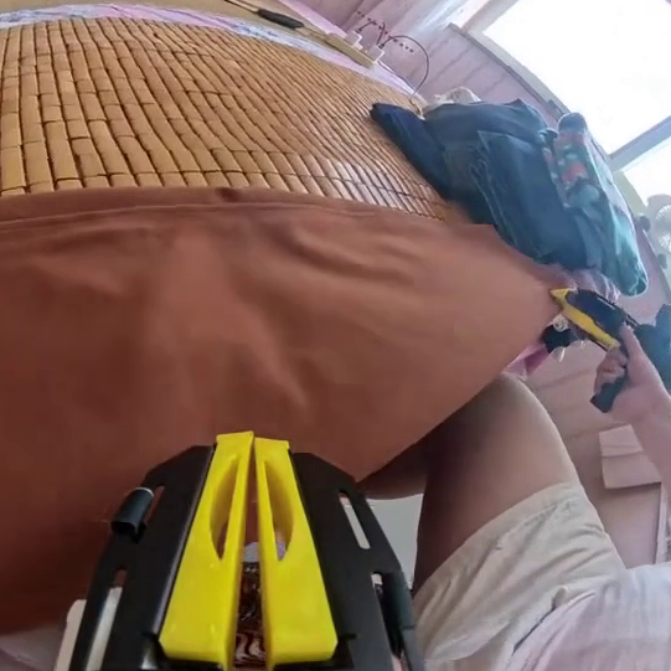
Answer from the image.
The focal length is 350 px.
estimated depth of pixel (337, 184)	0.49m
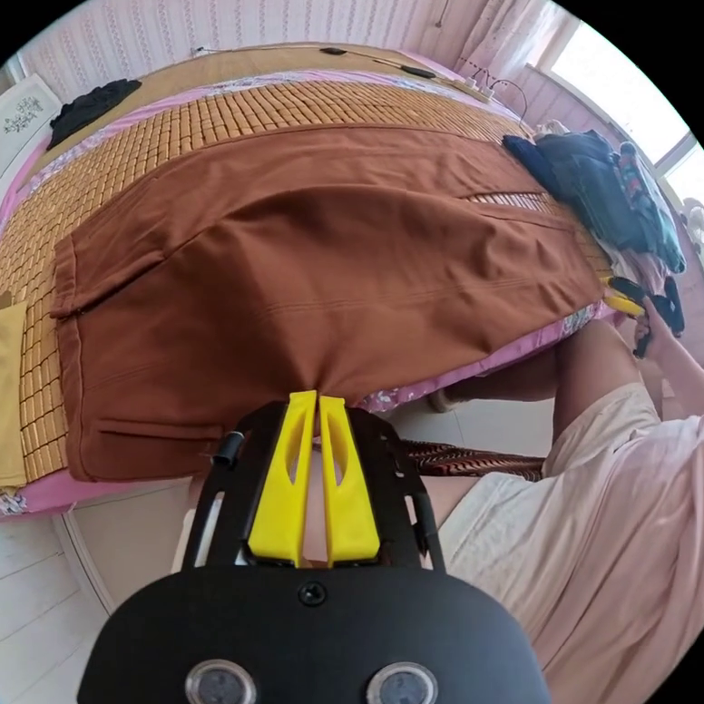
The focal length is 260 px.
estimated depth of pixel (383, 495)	0.07m
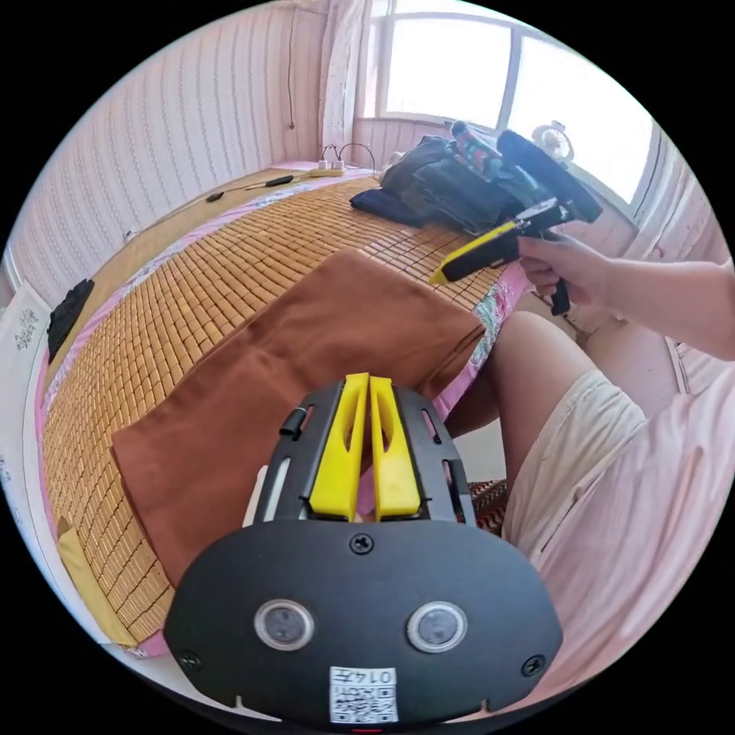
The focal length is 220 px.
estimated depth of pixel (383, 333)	0.33m
